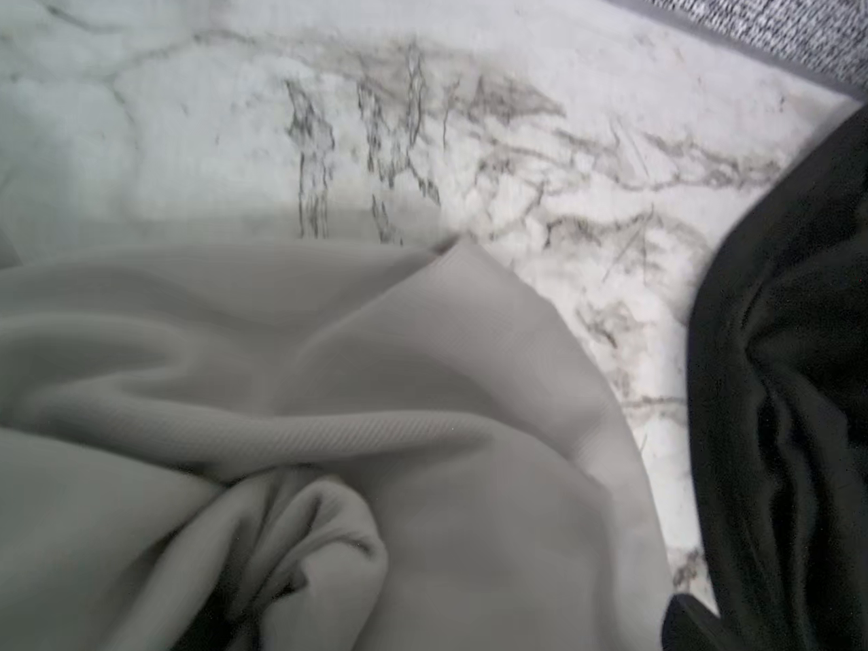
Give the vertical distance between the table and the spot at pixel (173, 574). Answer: Measured up from the table, the spot at pixel (173, 574) is at 1.0 in.
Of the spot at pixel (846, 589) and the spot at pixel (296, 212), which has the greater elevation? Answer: Of the spot at pixel (846, 589) and the spot at pixel (296, 212), the spot at pixel (846, 589) is higher.
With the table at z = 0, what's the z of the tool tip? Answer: The tool tip's height over the table is 1.4 in.
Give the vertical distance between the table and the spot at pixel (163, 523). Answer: Relative to the table, the height of the spot at pixel (163, 523) is 0.7 in.
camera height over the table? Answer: The lens's height over the table is 5.3 in.
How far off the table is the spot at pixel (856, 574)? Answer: The spot at pixel (856, 574) is 1.4 in above the table.
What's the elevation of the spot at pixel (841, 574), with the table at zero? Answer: The spot at pixel (841, 574) is 1.3 in above the table.
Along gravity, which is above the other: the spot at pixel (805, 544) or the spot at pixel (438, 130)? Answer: Of the spot at pixel (805, 544) and the spot at pixel (438, 130), the spot at pixel (805, 544) is higher.
